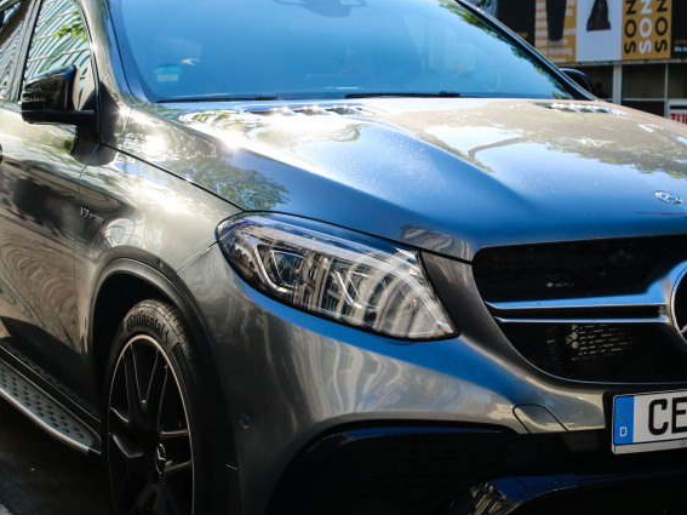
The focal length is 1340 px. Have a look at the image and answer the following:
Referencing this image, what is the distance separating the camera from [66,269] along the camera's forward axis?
151 inches

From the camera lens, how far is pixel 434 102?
389 centimetres

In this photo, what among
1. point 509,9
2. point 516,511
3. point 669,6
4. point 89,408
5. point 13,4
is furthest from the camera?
point 509,9

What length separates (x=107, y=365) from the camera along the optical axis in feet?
11.6

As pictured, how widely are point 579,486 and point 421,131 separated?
1070mm

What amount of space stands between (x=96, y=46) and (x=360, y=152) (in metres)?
1.28

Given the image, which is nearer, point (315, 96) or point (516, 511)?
point (516, 511)

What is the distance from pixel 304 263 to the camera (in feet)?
9.40

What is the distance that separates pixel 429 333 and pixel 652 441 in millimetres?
539

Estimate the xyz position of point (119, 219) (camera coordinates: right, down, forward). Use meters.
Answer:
(-0.58, -0.10, 3.48)

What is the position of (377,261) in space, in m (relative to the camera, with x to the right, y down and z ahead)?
(0.07, 0.01, 2.81)

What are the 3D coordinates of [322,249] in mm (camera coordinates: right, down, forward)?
(-43, -18, 2857)

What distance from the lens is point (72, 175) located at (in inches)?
152

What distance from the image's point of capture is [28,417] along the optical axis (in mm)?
4177

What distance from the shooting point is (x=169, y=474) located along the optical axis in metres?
3.18

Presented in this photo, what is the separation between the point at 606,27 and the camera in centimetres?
3581

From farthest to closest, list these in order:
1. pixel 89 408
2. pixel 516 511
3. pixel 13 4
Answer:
pixel 13 4, pixel 89 408, pixel 516 511

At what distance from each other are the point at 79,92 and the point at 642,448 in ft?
6.84

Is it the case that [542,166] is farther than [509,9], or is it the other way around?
[509,9]

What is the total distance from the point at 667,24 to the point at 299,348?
3249 cm

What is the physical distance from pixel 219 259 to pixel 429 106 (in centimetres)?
106

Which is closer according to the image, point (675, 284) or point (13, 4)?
point (675, 284)

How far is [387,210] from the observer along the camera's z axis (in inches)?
113
